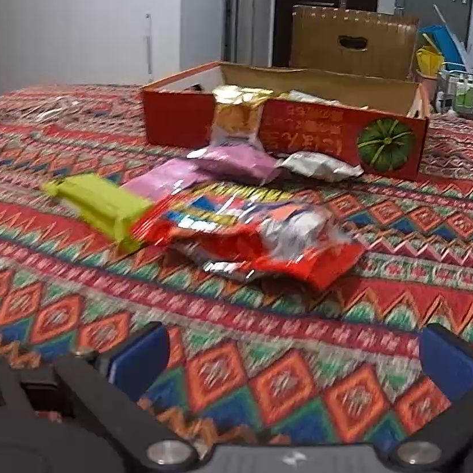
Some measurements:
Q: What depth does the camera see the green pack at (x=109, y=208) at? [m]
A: 0.300 m
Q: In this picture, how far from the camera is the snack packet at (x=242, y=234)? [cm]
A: 26.2 cm
